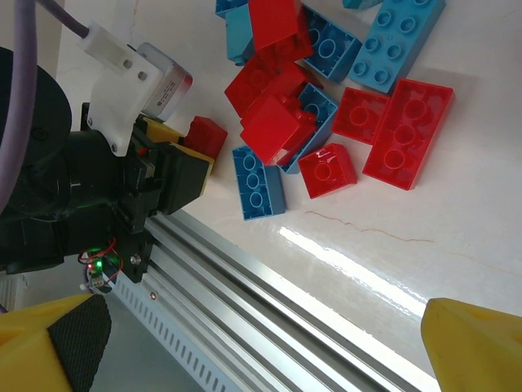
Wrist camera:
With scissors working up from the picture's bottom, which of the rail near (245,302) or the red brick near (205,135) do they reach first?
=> the rail
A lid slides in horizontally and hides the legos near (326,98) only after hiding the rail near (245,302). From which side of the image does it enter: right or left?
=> left
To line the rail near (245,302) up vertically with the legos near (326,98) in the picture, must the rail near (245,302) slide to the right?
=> yes
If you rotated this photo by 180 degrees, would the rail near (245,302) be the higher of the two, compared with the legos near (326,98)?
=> yes
